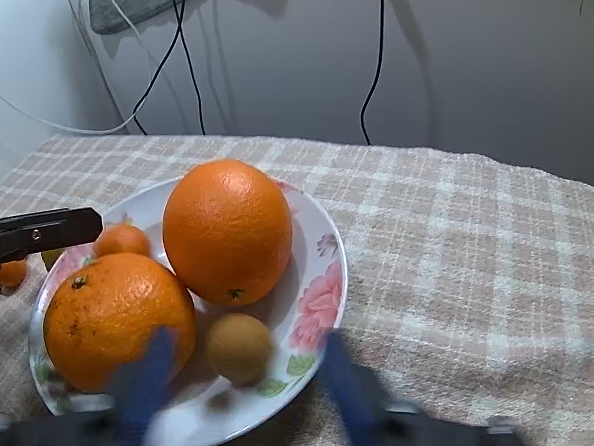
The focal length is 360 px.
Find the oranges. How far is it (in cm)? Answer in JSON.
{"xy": [227, 232], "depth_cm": 15.0}
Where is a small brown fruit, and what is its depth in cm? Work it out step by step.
Position in the image: (240, 349)
Endpoints: (209, 327), (268, 368)
Span in pixels = √((268 − 209)² + (368 − 327)²) = 72 px
Real span ≈ 2.9 cm
Depth = focal length × real span ÷ span in pixels = 360 × 2.9 ÷ 72 = 14.5 cm
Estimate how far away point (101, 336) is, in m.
0.128
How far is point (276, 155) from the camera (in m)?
0.297
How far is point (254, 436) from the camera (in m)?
0.141
